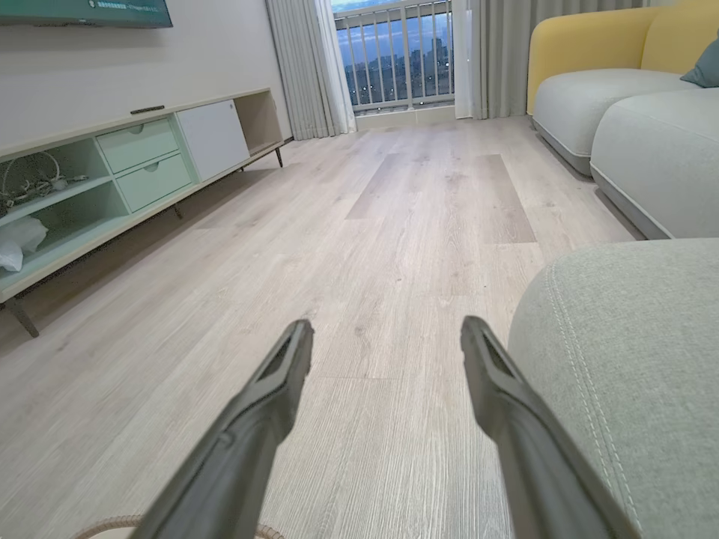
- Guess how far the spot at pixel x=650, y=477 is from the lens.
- The spot at pixel x=650, y=477 lies at roughly 0.18 metres from the camera.
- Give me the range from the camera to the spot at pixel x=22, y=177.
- The spot at pixel x=22, y=177 sits 1.26 metres from the camera.
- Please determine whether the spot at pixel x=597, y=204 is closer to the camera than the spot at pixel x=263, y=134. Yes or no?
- yes
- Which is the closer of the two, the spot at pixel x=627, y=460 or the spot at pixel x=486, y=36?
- Looking at the spot at pixel x=627, y=460 and the spot at pixel x=486, y=36, what sits nearer the lens is the spot at pixel x=627, y=460.
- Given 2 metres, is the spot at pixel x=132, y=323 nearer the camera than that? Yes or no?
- yes
